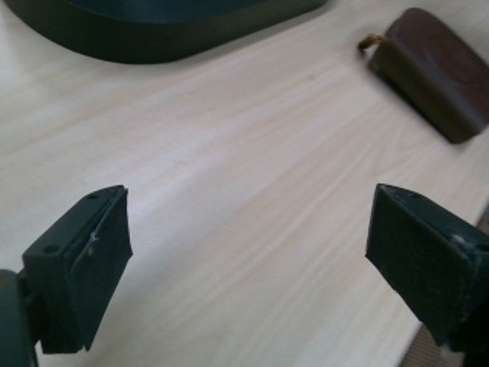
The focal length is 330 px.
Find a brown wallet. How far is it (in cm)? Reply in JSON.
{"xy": [425, 60], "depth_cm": 24.1}
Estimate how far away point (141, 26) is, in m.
0.17
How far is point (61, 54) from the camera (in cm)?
18.1
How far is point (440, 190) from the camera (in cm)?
23.0
